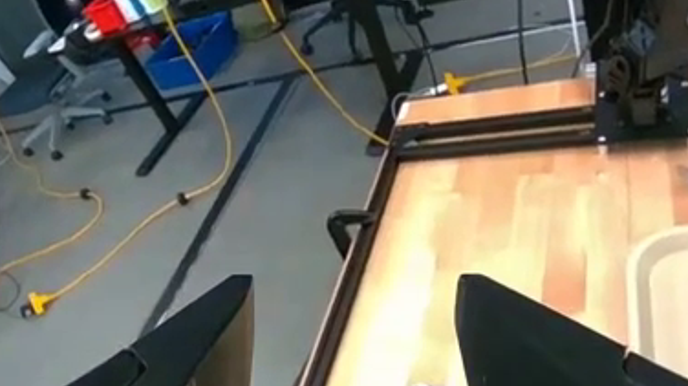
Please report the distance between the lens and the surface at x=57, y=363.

Its depth is about 2.240m.

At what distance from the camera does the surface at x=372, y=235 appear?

0.908m.

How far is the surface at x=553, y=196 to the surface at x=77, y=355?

Around 2.030m, point to point.

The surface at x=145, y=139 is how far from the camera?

About 3.500m from the camera.

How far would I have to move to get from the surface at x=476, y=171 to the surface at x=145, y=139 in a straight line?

I get 2.934m.

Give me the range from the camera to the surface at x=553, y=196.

0.851m or so.

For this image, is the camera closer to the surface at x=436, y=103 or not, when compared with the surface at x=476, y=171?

Nope

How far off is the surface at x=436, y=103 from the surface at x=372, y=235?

My estimate is 0.329m.

